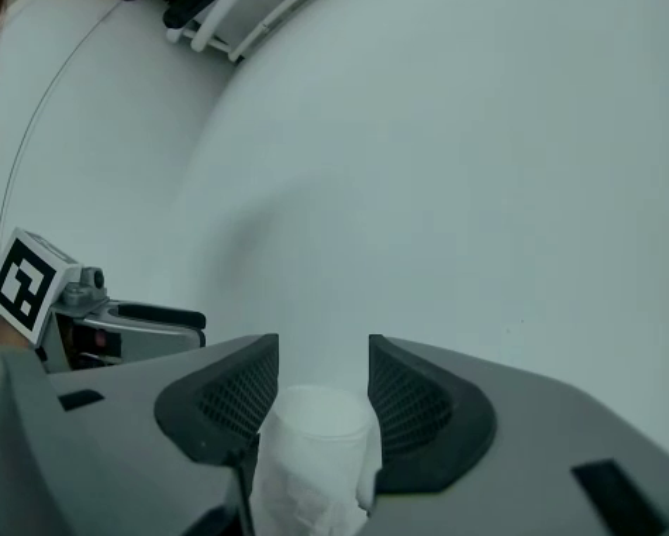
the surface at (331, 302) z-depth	7 in.
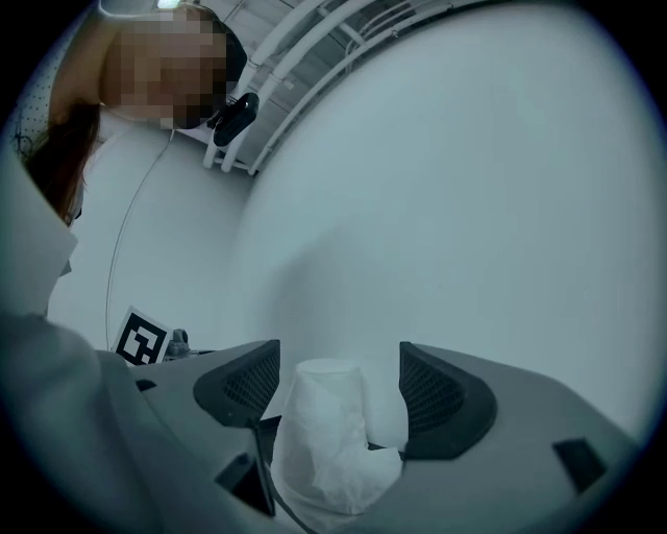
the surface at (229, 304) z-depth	28 in.
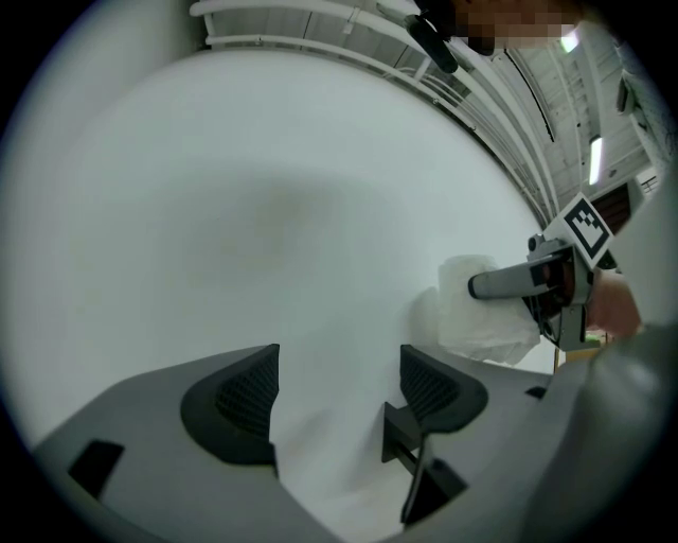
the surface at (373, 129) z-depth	10 in.
